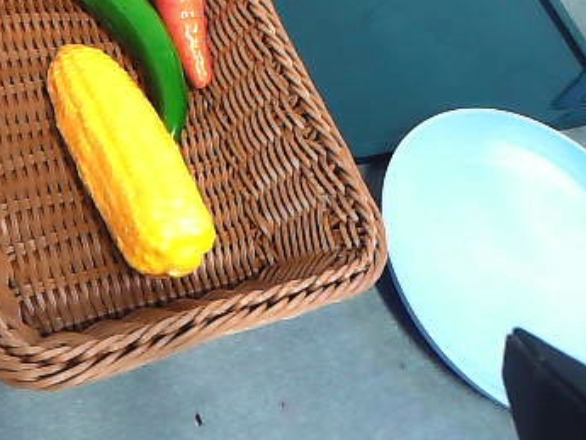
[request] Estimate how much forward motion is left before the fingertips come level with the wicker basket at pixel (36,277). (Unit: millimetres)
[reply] That'd be 211 millimetres.
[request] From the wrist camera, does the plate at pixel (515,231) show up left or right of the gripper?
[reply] Right, judging by the image.
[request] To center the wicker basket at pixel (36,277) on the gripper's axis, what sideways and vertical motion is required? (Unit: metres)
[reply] Shift 0.098 metres left and 0.101 metres down.
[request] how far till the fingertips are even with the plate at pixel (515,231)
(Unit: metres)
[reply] About 0.335 metres, forward only.
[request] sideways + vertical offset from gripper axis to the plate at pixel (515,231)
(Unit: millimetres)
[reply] It's 167 millimetres right and 136 millimetres down in the gripper's frame.
